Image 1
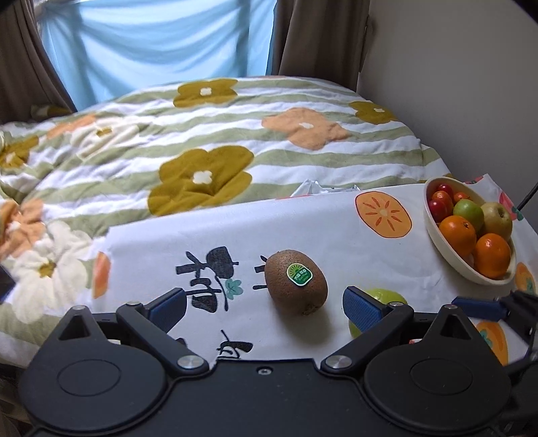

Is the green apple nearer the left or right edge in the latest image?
Right
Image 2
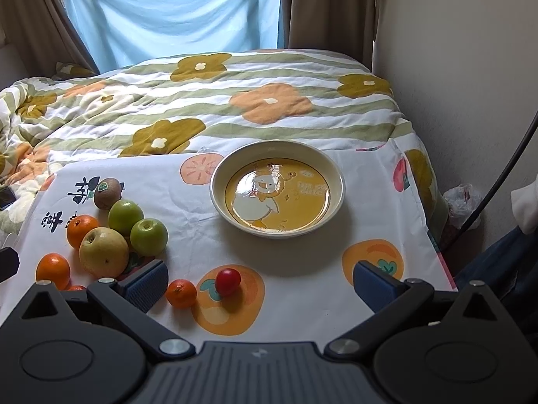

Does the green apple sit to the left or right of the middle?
Left
